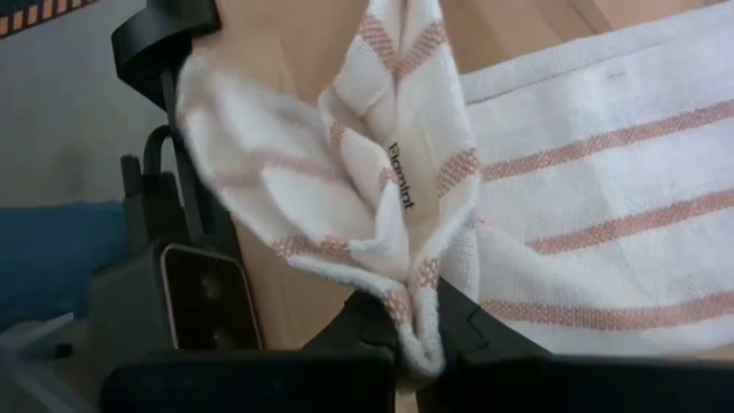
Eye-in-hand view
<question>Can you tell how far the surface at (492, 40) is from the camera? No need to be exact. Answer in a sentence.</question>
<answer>That's 17 centimeters.</answer>
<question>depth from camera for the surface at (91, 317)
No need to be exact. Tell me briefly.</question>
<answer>10 centimeters or so.</answer>
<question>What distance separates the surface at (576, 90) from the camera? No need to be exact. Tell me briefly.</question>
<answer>15 centimeters or so.</answer>
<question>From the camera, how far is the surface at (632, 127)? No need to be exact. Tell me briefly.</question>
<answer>Somewhere near 15 centimeters.</answer>
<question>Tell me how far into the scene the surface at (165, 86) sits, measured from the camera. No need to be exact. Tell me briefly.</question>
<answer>Roughly 19 centimeters from the viewpoint.</answer>
